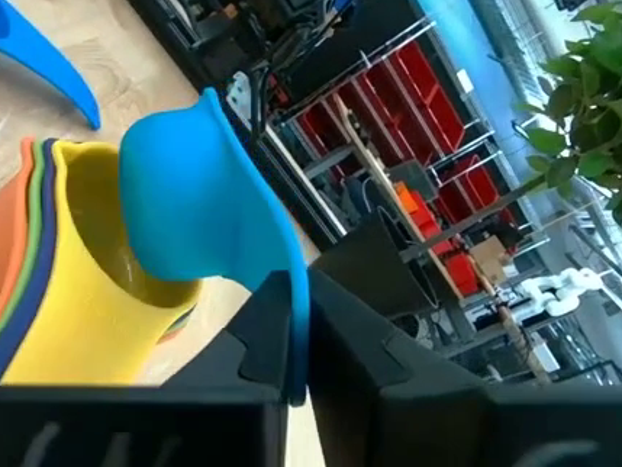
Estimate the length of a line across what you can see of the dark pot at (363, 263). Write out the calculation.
Real span ≈ 9.6 cm
Edges: (346, 236), (410, 314)
Apparent span = √((410 - 346)² + (314 - 236)²) = 101 px
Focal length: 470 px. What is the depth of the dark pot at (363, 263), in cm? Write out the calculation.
Depth = focal length · real span / apparent span = 470 · 9.6 / 101 = 44.7 cm
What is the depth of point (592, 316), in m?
4.244
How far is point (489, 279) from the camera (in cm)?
341.4
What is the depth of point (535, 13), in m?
3.722
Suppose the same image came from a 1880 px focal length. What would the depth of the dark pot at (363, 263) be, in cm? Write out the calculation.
Depth = focal length · real span / apparent span = 1880 · 9.6 / 101 = 178.7 cm
